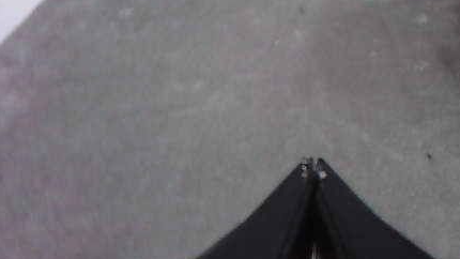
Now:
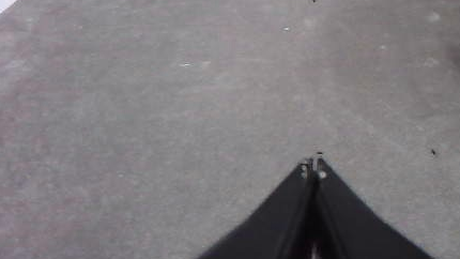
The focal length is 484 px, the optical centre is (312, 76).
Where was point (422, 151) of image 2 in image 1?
[417, 156]
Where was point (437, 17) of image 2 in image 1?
[424, 19]
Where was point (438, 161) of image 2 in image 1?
[434, 164]
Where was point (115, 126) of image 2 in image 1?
[112, 155]
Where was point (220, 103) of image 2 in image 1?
[216, 123]
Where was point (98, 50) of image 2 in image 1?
[92, 79]
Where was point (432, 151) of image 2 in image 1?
[428, 155]
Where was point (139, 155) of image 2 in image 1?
[138, 182]
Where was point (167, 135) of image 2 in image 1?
[164, 159]
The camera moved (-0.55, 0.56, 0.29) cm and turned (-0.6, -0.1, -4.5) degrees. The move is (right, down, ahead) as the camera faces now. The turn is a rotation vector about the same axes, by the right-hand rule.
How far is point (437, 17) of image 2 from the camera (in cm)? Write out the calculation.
In image 1: (424, 19)
Lens distortion: small
Without the rotation = (424, 19) rotated by (0.6, 0.1, 4.5) degrees = (429, 23)
Disparity in x = 429 − 437 = -8 px, too small to triangulate
Depth ≈ 46.7 cm
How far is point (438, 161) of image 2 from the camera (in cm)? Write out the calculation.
In image 1: (434, 164)
Lens distortion: small
Without the rotation = (434, 164) rotated by (0.6, 0.1, 4.5) degrees = (428, 168)
Disparity in x = 428 − 438 = -10 px
Pixels from centre = 428 − 312 = 116 px
Depth = (focal length × move right − pixels from centre × move ahead) ÷ disparity = (484 × (-0.55) − 116 × 0.29) ÷ (-10) = (-266.2 − 33.64) ÷ (-10) = -299.84 ÷ (-10) = 30.0 cm
